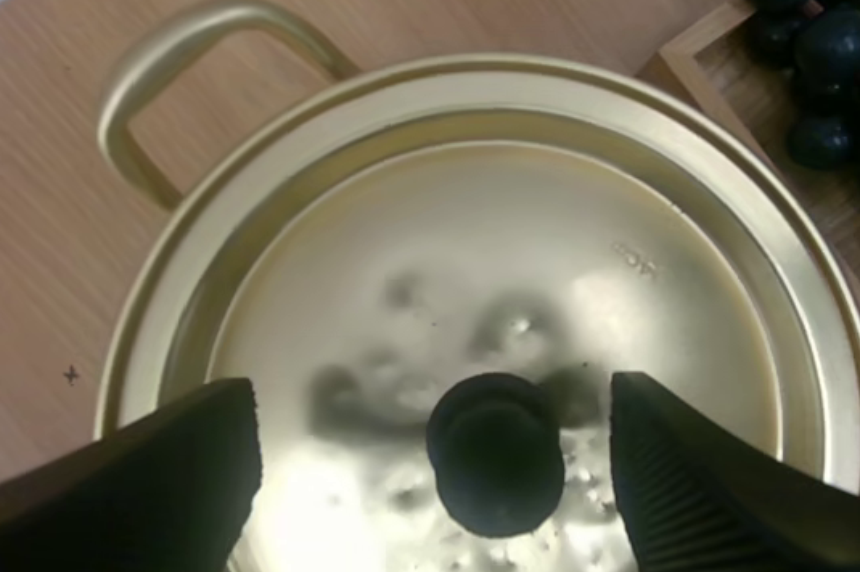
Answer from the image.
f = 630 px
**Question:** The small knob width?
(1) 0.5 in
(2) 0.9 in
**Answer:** (2) 0.9 in

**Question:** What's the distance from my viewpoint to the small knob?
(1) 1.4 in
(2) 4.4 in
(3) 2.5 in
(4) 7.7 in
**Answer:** (2) 4.4 in

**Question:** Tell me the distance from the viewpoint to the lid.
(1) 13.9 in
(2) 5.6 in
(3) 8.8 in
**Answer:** (2) 5.6 in

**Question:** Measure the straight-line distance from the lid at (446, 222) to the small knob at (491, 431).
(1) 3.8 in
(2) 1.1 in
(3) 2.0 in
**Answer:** (3) 2.0 in

